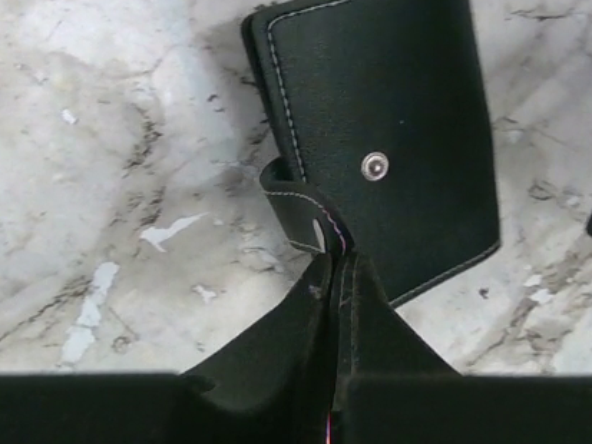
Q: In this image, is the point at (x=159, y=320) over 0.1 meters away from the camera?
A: Yes
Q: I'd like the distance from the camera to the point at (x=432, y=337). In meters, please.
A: Approx. 0.250 meters
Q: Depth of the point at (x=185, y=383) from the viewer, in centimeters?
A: Approx. 3.7 centimeters
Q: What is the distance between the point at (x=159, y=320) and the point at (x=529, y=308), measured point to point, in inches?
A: Approx. 6.1 inches
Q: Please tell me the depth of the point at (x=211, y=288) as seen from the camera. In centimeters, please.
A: Approx. 21.1 centimeters
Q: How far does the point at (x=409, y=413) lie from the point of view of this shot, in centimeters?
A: Approx. 3.3 centimeters
